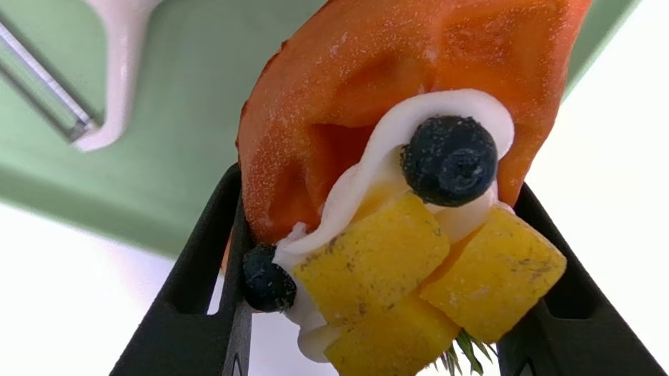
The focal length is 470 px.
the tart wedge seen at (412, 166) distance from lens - 7 cm
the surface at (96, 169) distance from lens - 17 cm
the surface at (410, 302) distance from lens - 8 cm
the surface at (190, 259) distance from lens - 10 cm
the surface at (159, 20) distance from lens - 14 cm
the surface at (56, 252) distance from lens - 19 cm
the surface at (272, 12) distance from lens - 15 cm
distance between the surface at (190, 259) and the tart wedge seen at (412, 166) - 5 cm
